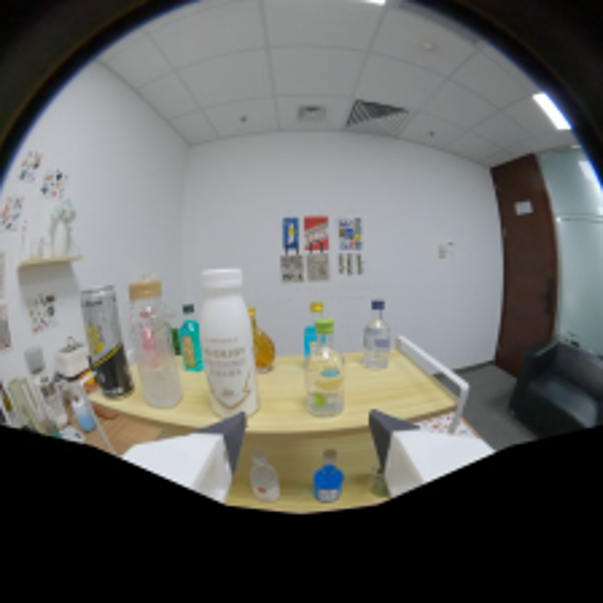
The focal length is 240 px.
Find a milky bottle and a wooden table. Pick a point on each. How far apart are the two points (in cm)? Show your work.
Milky bottle: pixel (230, 343), depth ≈ 20.0 cm
Wooden table: pixel (405, 391), depth ≈ 24.8 cm
Offset across the image ≈ 20.0 cm
Depth offset = 24.8 − 20.0 = 4.8 cm
Straight-line distance = √(offset across the image² + depth offset²) = √(20.0² + 4.8²) = 20.6 cm
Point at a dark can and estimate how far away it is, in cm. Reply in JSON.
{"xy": [103, 343], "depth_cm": 20.1}
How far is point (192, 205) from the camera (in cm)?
189.4
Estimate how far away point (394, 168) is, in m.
1.881
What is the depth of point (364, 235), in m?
1.976
